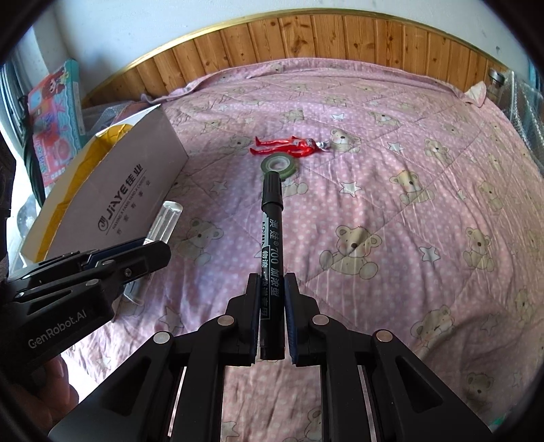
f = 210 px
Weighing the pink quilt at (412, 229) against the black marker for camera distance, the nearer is the black marker.
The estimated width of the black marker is 0.5 in.
